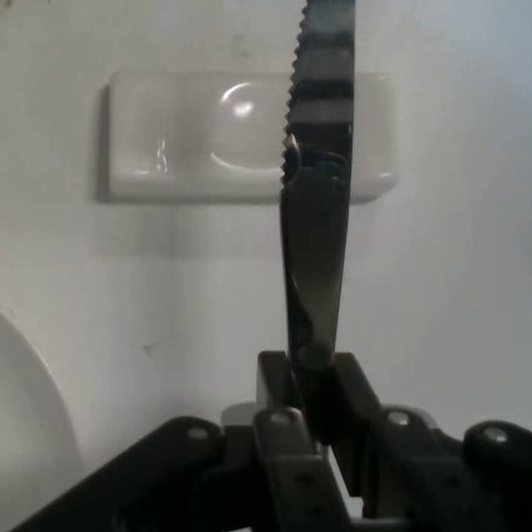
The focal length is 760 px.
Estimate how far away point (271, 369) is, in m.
0.173
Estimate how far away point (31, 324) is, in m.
0.264
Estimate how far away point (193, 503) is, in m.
0.130
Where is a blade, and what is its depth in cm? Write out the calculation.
Pixel: (315, 193)
Endpoints: (284, 167), (350, 170)
Span in pixels = √((350 − 284)² + (170 − 167)²) = 66 px
Physical span ≈ 1.4 cm
Depth = focal length × physical span / span in pixels = 760 × 1.4 / 66 = 16.1 cm
